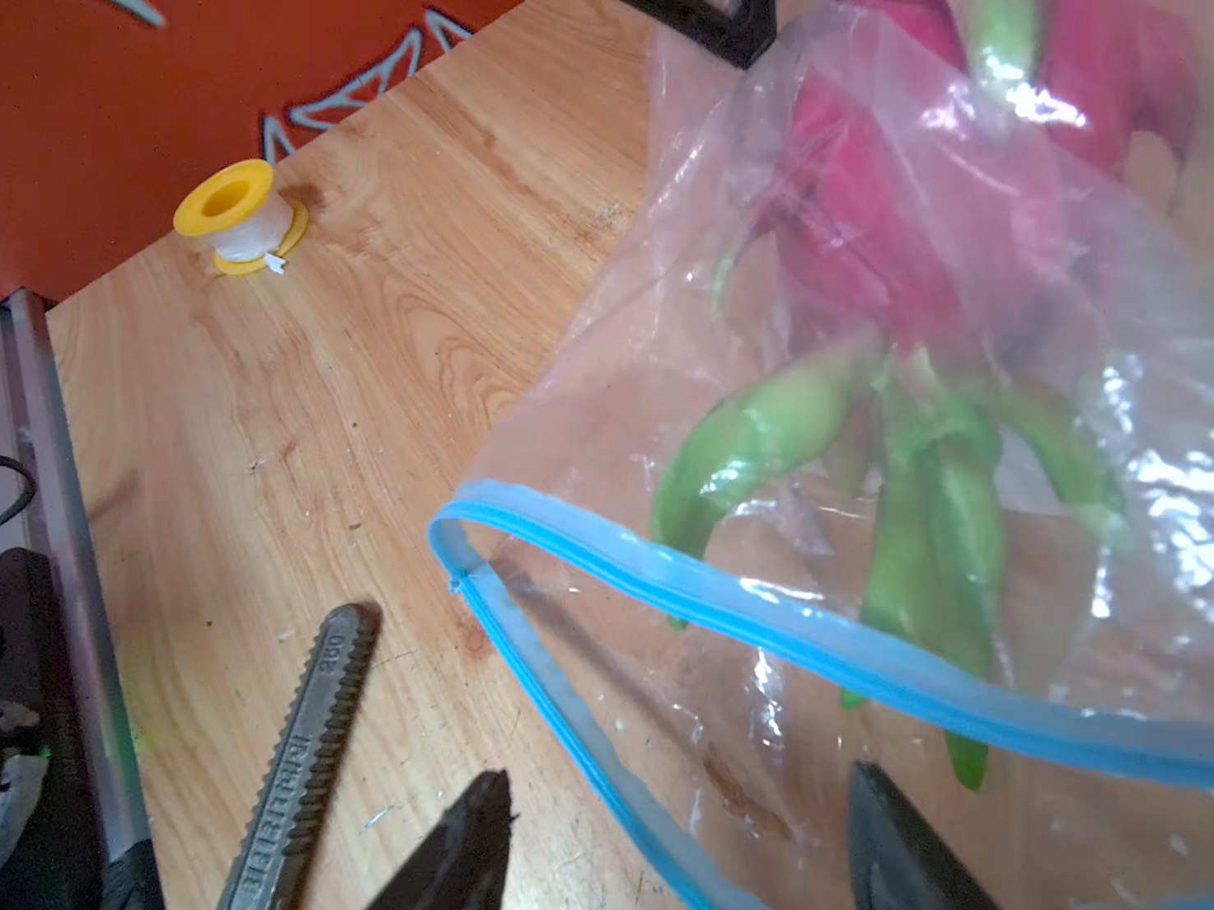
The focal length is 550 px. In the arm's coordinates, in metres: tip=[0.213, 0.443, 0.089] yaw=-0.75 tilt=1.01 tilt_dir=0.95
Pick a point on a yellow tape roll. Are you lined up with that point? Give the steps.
Yellow tape roll: at (241, 219)
Going straight down, the gripper lands at: (735, 811)
Gap right in the picture ≈ -0.249 m
Gap up in the picture ≈ 0.256 m
Picture right, in the arm's axes = (cos(yaw), sin(yaw)) = (cos(-0.75), sin(-0.75)) = (0.732, -0.682)
Picture up, in the arm's axes = (-sin(yaw), cos(yaw)) = (0.682, 0.732)
Move = gap right × picture right + gap up × picture up = -0.249 × (0.732, -0.682) + 0.256 × (0.682, 0.732) = (-0.008, 0.357) m
Target = tip + move = (0.213, 0.443) + (-0.008, 0.357) = (0.205, 0.800) m
Distance to move = √((-0.008)² + 0.357²) = 0.357 m
Lined up (within 0.02 m)? 0.357 ≥ 0.02, so no
